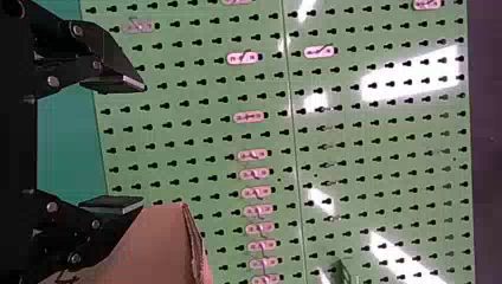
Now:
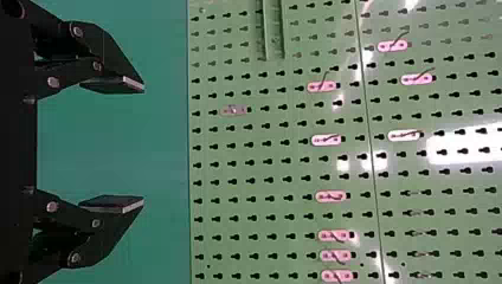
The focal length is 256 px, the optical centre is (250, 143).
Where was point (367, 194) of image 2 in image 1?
[284, 113]
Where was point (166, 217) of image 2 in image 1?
[73, 151]
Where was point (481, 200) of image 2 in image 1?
[383, 112]
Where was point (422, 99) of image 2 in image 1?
[337, 14]
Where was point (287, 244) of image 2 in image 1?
[207, 167]
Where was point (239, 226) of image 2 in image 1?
[156, 154]
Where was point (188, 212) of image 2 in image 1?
[99, 143]
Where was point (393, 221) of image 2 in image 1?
[308, 137]
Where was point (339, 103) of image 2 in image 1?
[255, 18]
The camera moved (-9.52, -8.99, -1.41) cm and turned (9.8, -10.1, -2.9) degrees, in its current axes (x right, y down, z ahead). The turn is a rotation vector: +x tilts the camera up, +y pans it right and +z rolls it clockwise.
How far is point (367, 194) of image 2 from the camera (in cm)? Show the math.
Match in image 1: (284, 113)
Lens distortion: small
With the camera's turn undone = (284, 113) rotated by (-9.8, 10.1, 2.9) degrees = (332, 160)
Shift in x = 332 - 367 = -35 px
Pixels from centre = 332 - 250 = 82 px
Depth = (focal length · move right - pixels from centre · move ahead) / shift = (256 · (-9.52) - 82 · (-1.41)) / (-35) = (-2437.12 - (-115.62)) / (-35) = -2321.5 / (-35) = 66.3 cm
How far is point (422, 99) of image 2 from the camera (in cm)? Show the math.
Match in image 1: (337, 14)
Lens distortion: small
With the camera's turn undone = (337, 14) rotated by (-9.8, 10.1, 2.9) degrees = (389, 63)
Shift in y = 63 - 99 = -36 px
Pixels from centre = 63 - 143 = -80 px
Depth = (focal length · move down - pixels from centre · move ahead) / shift = (256 · (-8.99) - (-80) · (-1.41)) / (-36) = (-2301.44 - 112.8) / (-36) = -2414.24 / (-36) = 67.1 cm
